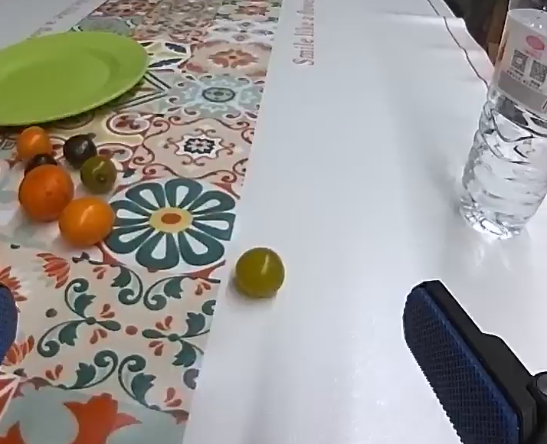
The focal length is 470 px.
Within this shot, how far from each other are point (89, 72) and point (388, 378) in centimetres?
42.9

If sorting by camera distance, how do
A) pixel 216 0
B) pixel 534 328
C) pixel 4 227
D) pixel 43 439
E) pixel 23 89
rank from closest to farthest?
pixel 43 439 < pixel 534 328 < pixel 4 227 < pixel 23 89 < pixel 216 0

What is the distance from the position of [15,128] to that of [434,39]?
1.826 feet

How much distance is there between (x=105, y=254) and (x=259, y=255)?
4.03 inches

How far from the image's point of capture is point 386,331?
0.268 meters

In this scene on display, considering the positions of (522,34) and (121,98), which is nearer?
(522,34)

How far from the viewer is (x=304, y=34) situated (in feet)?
1.945

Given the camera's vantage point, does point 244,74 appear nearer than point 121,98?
No

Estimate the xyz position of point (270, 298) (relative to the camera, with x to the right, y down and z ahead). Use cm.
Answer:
(-0.1, 4.6, 28.2)

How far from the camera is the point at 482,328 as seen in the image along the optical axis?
270mm

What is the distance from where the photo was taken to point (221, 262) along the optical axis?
0.300 metres

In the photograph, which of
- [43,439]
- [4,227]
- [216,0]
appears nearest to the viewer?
[43,439]

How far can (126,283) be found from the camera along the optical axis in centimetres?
27.7

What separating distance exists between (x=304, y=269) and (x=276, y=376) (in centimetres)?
7.9

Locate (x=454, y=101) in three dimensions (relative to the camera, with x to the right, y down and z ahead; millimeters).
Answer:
(201, -124, 479)

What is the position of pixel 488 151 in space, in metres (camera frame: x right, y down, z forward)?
(0.147, -0.042, 0.295)

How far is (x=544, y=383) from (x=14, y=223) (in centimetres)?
33.1

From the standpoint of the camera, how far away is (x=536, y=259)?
0.312 meters

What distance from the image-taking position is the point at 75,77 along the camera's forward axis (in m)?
0.465

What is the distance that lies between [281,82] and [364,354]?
0.322 m

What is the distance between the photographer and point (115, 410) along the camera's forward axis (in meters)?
0.217

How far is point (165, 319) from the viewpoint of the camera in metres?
0.264

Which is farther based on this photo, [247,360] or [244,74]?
[244,74]
